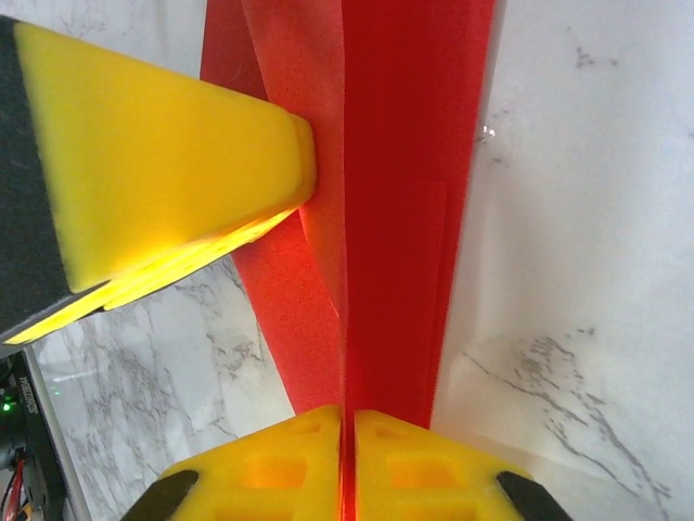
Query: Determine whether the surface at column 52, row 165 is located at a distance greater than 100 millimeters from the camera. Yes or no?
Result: No
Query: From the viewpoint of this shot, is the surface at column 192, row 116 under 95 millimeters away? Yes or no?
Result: Yes
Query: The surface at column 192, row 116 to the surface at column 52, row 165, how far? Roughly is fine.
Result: 20 millimeters
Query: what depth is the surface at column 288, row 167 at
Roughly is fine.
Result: 75 millimeters
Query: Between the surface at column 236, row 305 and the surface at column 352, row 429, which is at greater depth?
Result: The surface at column 236, row 305
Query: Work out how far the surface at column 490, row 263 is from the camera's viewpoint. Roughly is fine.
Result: 77 millimeters
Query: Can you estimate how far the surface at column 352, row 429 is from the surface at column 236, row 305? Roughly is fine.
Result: 65 millimeters
